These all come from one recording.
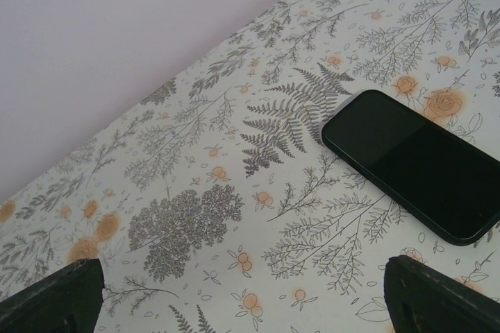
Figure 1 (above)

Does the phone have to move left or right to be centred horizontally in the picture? left
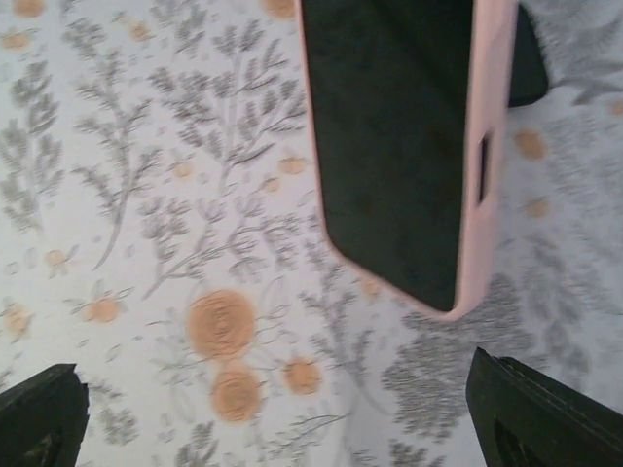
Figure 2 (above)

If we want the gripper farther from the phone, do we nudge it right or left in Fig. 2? left
